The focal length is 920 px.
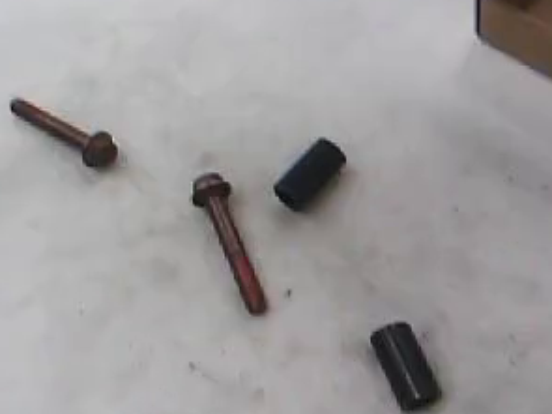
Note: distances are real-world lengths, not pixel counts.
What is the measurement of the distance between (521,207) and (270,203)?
113mm

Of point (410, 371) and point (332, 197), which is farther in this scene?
point (332, 197)

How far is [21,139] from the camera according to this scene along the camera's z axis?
49.0 cm

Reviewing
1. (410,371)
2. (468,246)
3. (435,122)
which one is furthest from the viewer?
(435,122)

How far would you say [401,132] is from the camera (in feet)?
1.484

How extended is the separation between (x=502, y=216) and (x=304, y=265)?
0.090 meters

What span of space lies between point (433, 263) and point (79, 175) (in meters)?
0.185

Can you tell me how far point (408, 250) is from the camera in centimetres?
42.1

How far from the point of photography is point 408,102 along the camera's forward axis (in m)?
0.460

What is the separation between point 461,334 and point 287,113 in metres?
0.144

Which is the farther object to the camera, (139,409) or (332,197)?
(332,197)

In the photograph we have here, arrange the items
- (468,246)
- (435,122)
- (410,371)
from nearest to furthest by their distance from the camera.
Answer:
(410,371), (468,246), (435,122)

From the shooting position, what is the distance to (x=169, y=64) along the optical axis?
0.498 metres

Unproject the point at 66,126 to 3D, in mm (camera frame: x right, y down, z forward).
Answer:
(-111, -43, 478)

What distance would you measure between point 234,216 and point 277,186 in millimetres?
28

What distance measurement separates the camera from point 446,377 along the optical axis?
1.278 feet

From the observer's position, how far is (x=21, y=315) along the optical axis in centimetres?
43.6

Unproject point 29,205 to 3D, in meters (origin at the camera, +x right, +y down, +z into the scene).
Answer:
(-0.128, -0.001, 0.467)

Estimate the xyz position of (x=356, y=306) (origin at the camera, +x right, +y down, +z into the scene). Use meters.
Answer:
(0.035, 0.044, 0.411)

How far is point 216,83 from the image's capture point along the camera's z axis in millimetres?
486

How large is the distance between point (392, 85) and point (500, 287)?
120 millimetres

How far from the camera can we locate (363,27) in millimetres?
488

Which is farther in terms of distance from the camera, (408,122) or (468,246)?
(408,122)
